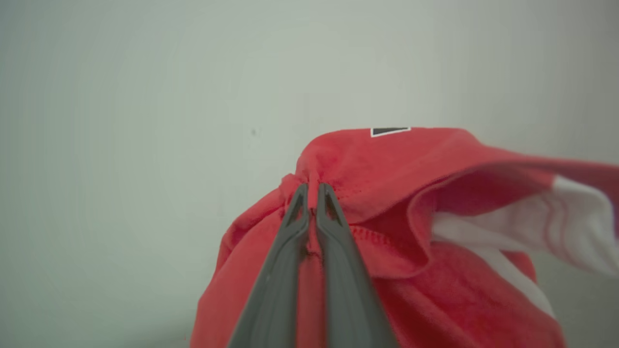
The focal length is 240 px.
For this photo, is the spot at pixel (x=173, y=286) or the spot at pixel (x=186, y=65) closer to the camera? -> That's the spot at pixel (x=186, y=65).
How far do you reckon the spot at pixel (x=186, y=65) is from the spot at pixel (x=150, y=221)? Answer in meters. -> 0.29 m
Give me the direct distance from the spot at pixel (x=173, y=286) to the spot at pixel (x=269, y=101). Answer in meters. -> About 0.42 m, straight-line.
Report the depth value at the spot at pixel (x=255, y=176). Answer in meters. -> The spot at pixel (x=255, y=176) sits about 0.46 m away.
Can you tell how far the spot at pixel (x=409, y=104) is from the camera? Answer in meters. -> I'd say 0.49 m.
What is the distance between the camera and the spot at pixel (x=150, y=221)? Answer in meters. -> Estimated at 0.43 m.
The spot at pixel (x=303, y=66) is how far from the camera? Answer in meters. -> 0.42 m from the camera.
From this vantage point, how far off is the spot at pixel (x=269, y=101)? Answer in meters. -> The spot at pixel (x=269, y=101) sits about 0.43 m away.
